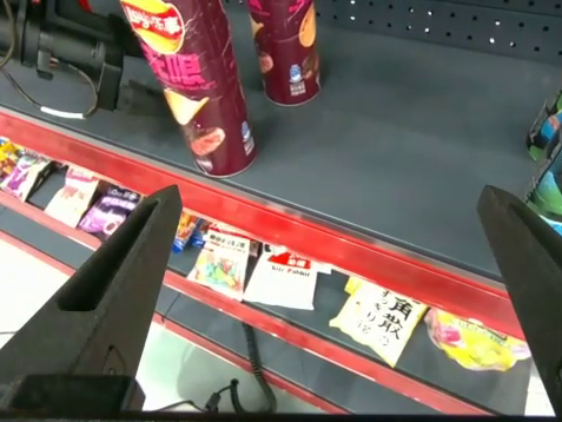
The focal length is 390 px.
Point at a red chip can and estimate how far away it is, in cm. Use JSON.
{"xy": [183, 30], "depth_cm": 26.3}
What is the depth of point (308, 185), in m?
0.376
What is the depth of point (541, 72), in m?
0.439
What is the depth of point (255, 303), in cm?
76.5
